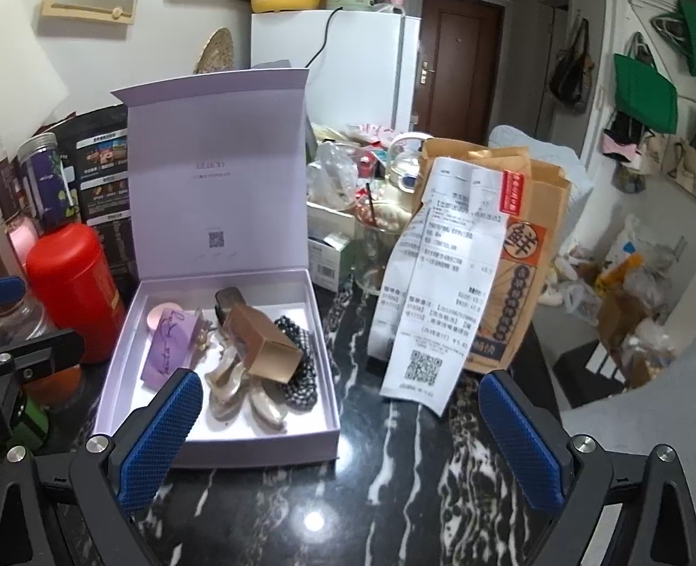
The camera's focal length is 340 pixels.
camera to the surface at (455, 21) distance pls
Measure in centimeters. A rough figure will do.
265 cm

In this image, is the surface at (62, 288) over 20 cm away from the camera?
yes

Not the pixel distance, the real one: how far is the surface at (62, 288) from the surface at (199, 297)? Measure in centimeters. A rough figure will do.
18 cm

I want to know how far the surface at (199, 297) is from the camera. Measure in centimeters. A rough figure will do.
40 cm

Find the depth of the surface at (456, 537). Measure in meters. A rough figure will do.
0.22 m

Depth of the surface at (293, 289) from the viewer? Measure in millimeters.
429 mm

